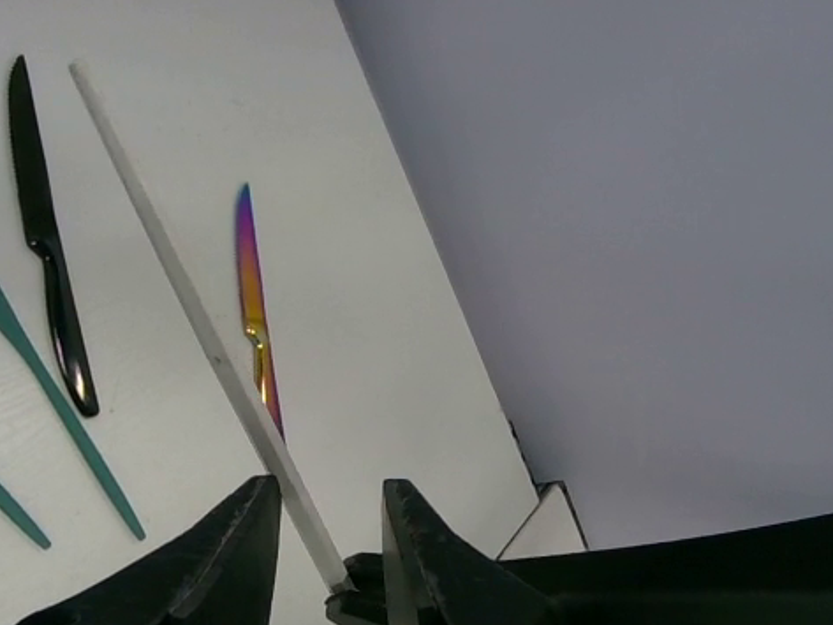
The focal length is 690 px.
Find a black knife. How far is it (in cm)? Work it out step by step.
Pixel: (36, 203)
Opposite edges: (9, 75), (81, 413)
Size in pixels = √((81 − 9)² + (413 − 75)²) = 346 px
Real size ≈ 19.8 cm
Depth = focal length × real size / size in pixels = 690 × 19.8 / 346 = 39.5 cm
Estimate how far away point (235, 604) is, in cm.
9.5
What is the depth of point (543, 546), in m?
0.716
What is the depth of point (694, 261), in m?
0.593
